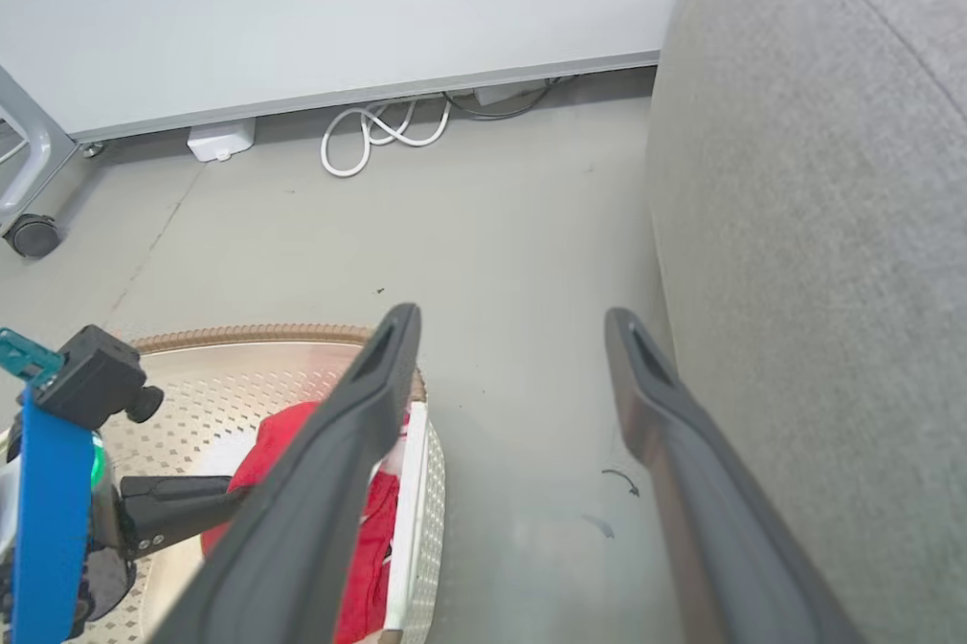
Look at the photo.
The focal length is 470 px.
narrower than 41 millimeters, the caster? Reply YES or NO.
NO
